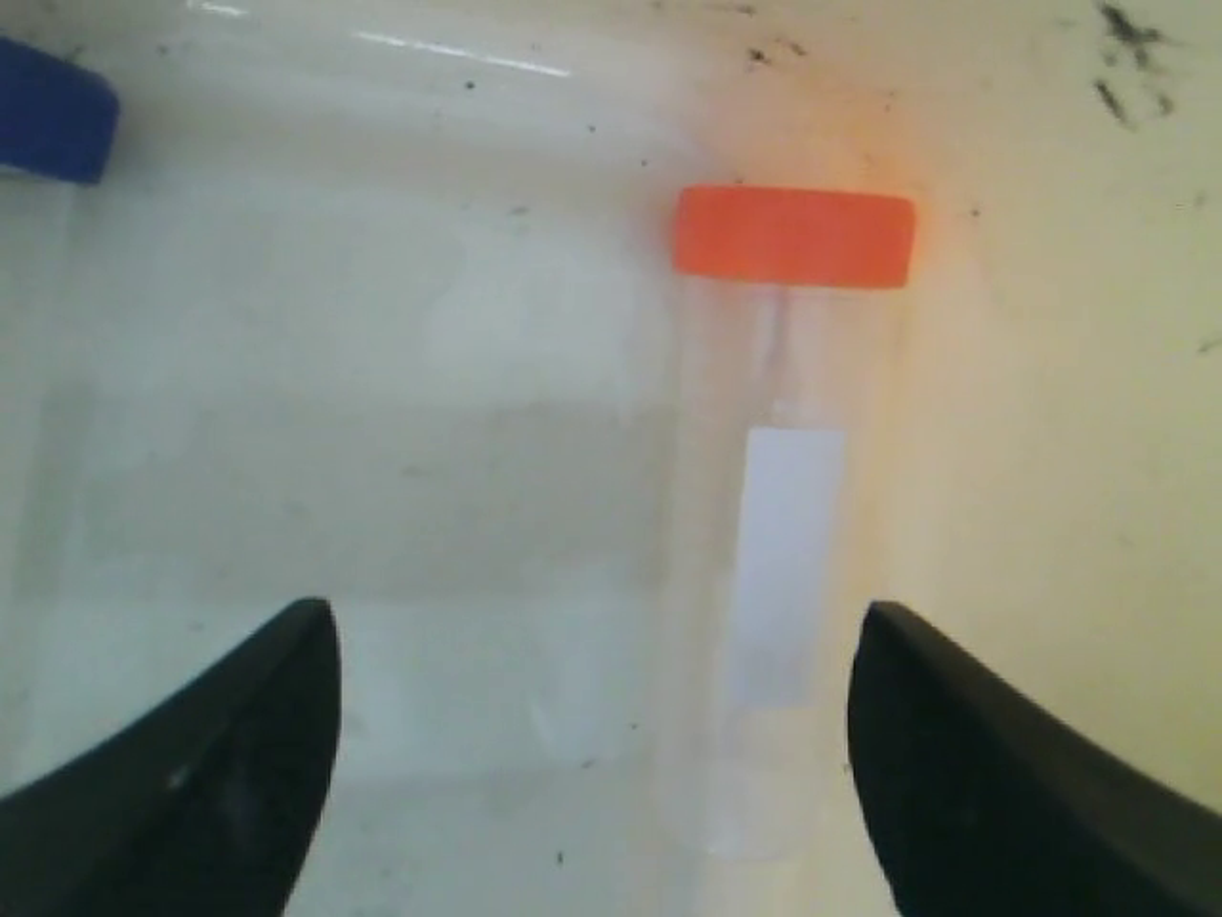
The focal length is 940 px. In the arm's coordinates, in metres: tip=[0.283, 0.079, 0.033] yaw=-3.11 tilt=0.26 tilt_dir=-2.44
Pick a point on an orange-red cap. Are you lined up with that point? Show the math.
Orange-red cap: at (795, 235)
Where the gripper would land: (557, 572)
Gap right in the image ≈ 0.029 m
Gap up in the image ≈ 0.055 m
Image right, in the arm's axes = (cos(yaw), sin(yaw)) = (cos(-3.11), sin(-3.11)) = (-1.000, -0.032)
Image up, in the arm's axes = (-sin(yaw), cos(yaw)) = (0.032, -1.000)
Move = gap right × image right + gap up × image up = 0.029 × (-1.000, -0.032) + 0.055 × (0.032, -1.000) = (-0.027, -0.056) m
Target = tip + move = (0.283, 0.079) + (-0.027, -0.056) = (0.256, 0.023) m
Distance to move = √((-0.027)² + (-0.056)²) = 0.062 m
Lined up (within 0.02 m)? 0.062 ≥ 0.02, so no
